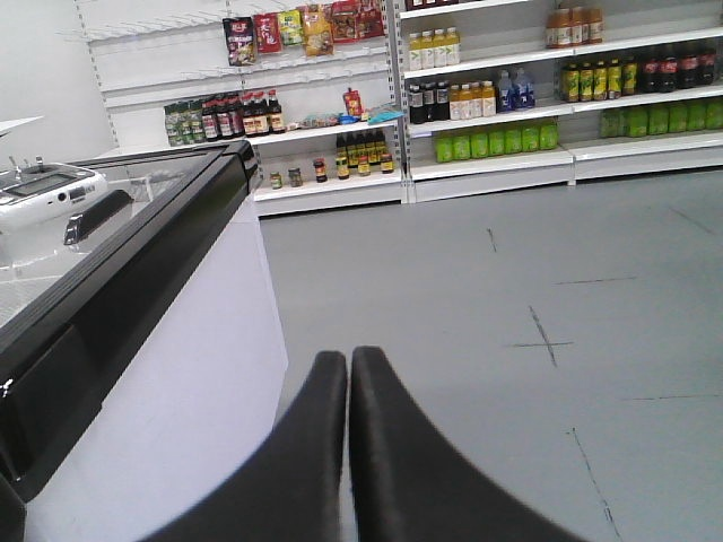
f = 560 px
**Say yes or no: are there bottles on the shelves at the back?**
Yes, there are bottles on the shelves at the back.

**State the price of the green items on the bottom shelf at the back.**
I can't tell the price of the green items from this photo.

**Please tell me the depth of the point at (647, 81) as seen from the camera. (Unit: m)**
3.1

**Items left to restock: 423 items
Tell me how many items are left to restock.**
423 items

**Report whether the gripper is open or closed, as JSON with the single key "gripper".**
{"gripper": "closed"}

**Between the grey floor located at (475, 340) and the cabinet located at (193, 374), which is at greater depth?**
grey floor

